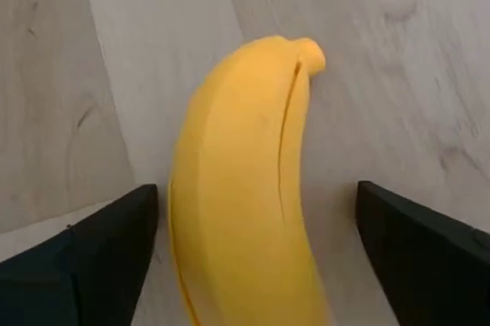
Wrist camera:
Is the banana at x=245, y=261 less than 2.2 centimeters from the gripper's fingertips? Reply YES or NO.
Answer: NO
